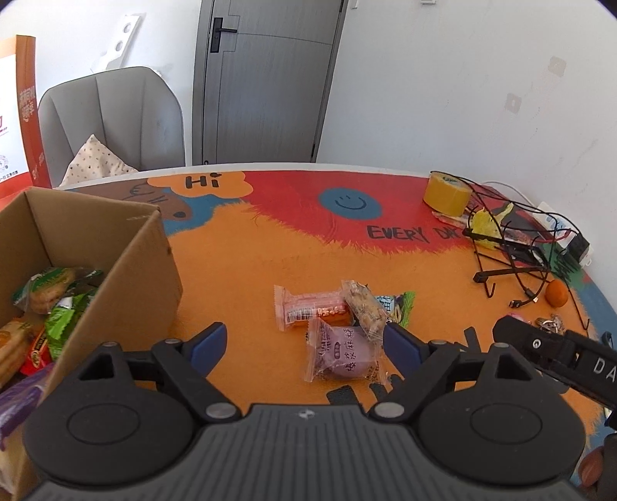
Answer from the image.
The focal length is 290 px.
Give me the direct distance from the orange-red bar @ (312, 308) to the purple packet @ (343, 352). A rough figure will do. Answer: 5 cm
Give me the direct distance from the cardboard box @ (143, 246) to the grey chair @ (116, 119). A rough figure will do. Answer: 77 cm
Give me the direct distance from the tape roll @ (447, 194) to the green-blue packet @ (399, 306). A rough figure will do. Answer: 28 cm
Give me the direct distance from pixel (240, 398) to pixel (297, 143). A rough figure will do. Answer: 193 cm
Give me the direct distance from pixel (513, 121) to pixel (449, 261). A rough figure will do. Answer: 61 cm
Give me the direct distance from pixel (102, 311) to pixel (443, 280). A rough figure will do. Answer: 32 cm
